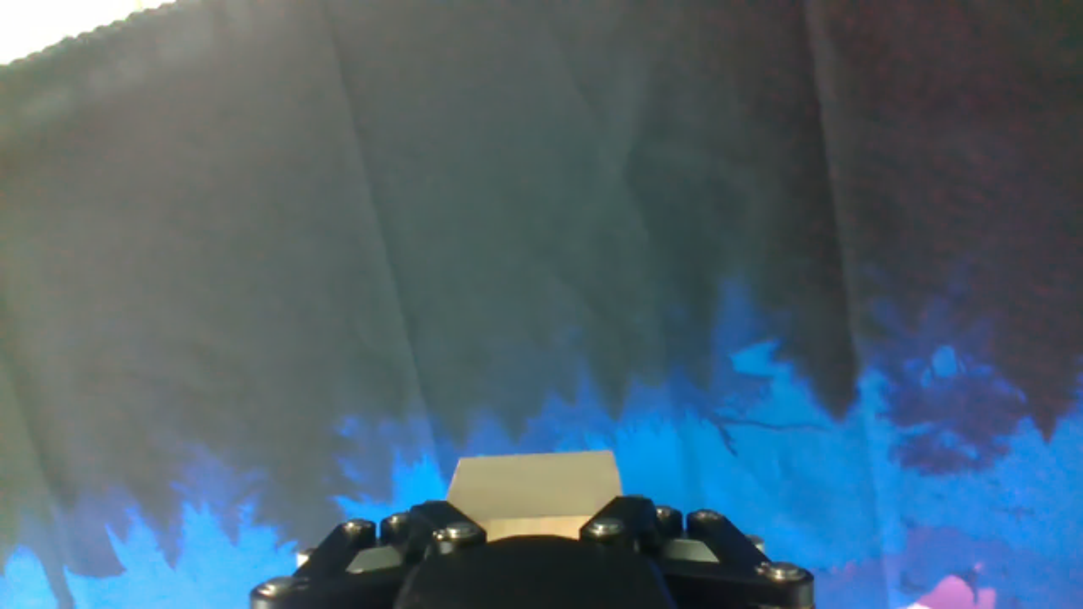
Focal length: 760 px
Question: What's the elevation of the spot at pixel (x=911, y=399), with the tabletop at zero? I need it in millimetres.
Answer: 0 mm.

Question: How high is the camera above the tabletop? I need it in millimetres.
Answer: 371 mm.

